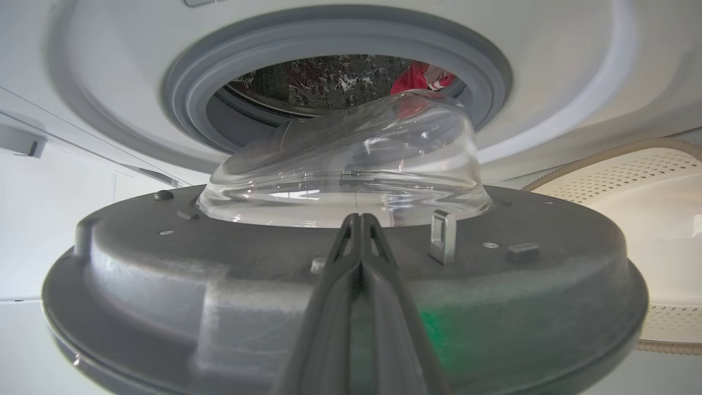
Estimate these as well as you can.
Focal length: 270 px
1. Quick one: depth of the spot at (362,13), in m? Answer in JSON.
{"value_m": 0.109}
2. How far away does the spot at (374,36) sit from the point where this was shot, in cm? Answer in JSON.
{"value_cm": 12.0}
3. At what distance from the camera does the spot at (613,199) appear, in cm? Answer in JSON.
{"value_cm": 29.1}
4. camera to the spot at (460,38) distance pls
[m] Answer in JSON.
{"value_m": 0.116}
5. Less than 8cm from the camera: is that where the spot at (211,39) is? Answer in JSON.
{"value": false}
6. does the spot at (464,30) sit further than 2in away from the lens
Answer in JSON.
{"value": true}
